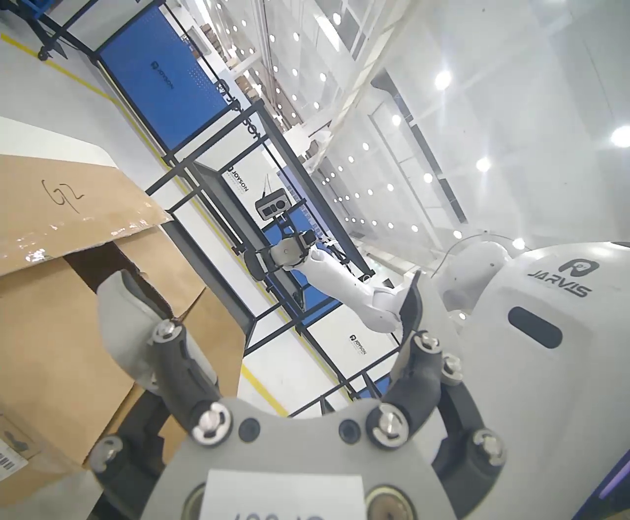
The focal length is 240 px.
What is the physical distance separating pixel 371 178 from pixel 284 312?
4310 mm

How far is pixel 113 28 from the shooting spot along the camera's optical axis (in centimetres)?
245.5

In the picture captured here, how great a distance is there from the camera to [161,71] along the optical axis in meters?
2.643

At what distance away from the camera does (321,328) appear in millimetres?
3547

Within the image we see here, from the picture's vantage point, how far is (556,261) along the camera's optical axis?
256 mm

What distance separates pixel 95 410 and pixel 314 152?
6635mm

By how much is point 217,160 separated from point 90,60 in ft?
6.248

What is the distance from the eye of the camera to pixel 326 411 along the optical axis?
1.494 metres

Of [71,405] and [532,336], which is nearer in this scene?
[71,405]

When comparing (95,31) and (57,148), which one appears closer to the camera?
(57,148)

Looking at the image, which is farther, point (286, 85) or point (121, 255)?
point (286, 85)

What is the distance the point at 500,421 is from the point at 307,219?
3.054m

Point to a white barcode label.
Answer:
(11,455)

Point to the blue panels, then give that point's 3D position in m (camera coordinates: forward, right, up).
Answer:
(167, 94), at (2.716, -1.610, 2.048)

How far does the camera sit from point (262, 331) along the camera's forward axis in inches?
102.02

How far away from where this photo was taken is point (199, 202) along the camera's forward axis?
3.125 meters

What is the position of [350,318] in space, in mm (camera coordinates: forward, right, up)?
(3535, 742, -810)

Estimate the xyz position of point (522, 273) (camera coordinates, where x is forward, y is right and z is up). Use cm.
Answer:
(28.2, 27.9, -1.1)

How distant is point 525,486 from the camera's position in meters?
0.197
